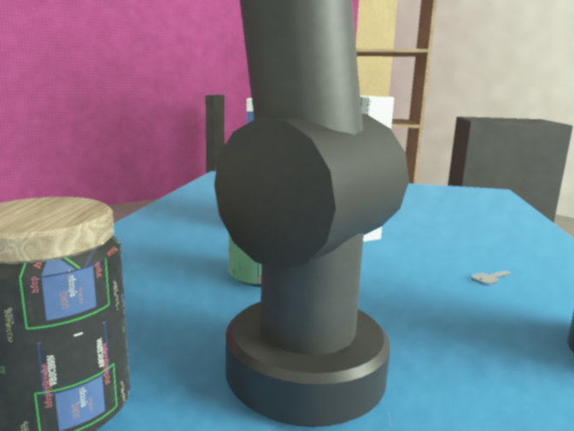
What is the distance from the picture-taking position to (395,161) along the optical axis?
0.907ft

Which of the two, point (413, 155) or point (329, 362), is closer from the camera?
point (329, 362)

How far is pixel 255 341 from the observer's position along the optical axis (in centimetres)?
28.6

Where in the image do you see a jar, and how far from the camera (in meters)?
(44, 313), 0.216 meters

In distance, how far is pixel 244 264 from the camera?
43.7cm

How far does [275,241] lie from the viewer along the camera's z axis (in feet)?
0.815

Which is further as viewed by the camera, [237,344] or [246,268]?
[246,268]

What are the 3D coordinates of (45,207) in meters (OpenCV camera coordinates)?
(-0.132, -0.004, 0.250)

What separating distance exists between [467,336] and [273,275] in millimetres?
190

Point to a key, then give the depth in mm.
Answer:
(489, 278), 482 mm

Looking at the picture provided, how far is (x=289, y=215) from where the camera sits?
0.240 metres

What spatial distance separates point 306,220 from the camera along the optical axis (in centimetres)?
23.4

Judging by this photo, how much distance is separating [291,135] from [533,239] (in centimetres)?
50.8

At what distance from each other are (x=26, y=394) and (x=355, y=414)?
17.4cm

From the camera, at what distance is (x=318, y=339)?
0.273m

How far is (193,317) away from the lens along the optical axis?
15.08 inches

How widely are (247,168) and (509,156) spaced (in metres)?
1.855

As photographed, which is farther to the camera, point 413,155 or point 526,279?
point 413,155

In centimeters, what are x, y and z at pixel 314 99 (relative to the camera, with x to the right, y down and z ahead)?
(1.4, -5.9, 24.2)
